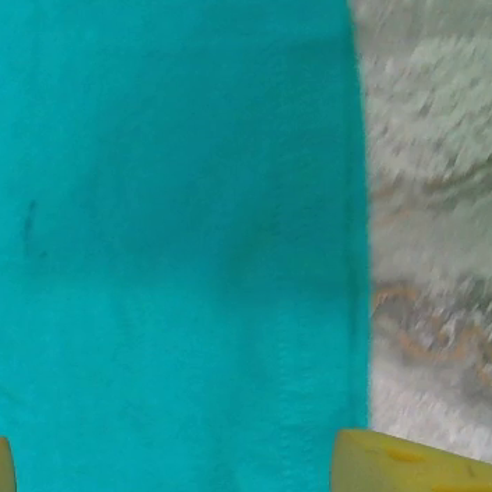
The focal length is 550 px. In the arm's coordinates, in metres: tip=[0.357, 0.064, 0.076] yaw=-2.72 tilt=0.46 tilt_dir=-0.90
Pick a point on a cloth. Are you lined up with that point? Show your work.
Cloth: at (48, 211)
Going straight down, the gripper lands at: (197, 380)
Gap right in the picture ≈ -0.041 m
Gap up in the picture ≈ 0.049 m
Picture right, in the arm's axes = (cos(yaw), sin(yaw)) = (cos(-2.72), sin(-2.72)) = (-0.912, -0.409)
Picture up, in the arm's axes = (-sin(yaw), cos(yaw)) = (0.409, -0.912)
Move = gap right · picture right + gap up · picture up = -0.041 · (-0.912, -0.409) + 0.049 · (0.409, -0.912) = (0.057, -0.028) m
New position = tip + move = (0.357, 0.064) + (0.057, -0.028) = (0.414, 0.036) m
Length of the move = √(0.057² + (-0.028)²) = 0.064 m
Lined up (within 0.02 m)? 0.064 ≥ 0.02, so no
